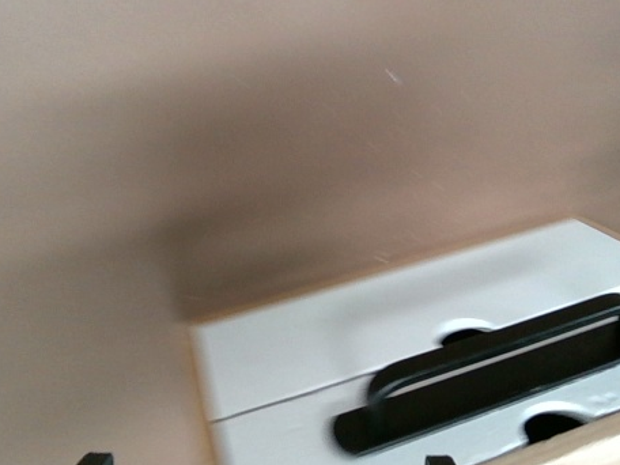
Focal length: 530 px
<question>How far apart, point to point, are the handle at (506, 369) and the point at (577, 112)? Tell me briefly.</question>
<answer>About 24.7 centimeters.</answer>
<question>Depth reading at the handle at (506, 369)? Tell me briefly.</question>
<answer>The handle at (506, 369) sits about 27.7 centimeters away.</answer>
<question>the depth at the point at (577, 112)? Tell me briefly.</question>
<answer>Roughly 42.4 centimeters.</answer>
